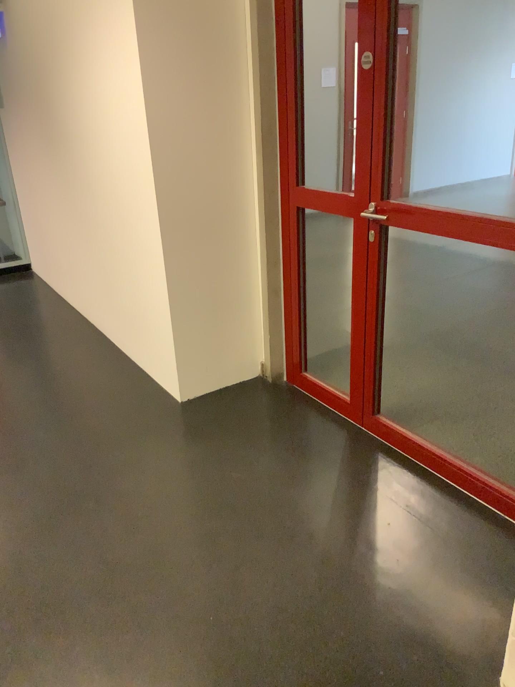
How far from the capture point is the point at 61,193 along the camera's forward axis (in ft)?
13.3

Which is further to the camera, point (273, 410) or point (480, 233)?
point (273, 410)

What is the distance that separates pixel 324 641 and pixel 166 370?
1.73 meters

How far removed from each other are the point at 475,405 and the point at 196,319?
1.50 m

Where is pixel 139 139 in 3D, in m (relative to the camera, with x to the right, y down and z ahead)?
(-0.53, -0.89, 2.60)

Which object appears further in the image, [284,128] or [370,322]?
[284,128]

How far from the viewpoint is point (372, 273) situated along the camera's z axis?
244cm

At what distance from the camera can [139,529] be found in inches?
86.2

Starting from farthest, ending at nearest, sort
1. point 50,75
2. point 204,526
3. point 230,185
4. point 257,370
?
1. point 50,75
2. point 257,370
3. point 230,185
4. point 204,526

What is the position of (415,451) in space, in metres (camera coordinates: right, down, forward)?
(0.70, 0.50, 2.50)

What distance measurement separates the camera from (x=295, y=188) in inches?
108

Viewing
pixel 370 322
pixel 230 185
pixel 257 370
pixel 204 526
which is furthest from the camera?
pixel 257 370

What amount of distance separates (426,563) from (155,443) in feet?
4.41

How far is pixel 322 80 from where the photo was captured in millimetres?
2914

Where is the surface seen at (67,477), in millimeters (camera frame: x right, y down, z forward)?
(-833, 623, 2512)

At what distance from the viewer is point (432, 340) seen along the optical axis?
369 cm

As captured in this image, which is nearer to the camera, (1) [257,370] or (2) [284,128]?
(2) [284,128]

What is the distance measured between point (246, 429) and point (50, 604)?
3.94 ft

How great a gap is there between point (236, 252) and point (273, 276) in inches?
9.2

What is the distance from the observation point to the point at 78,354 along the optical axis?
3773 mm

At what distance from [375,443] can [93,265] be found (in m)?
2.24

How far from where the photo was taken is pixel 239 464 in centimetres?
255

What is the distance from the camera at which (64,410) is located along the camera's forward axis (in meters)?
3.07
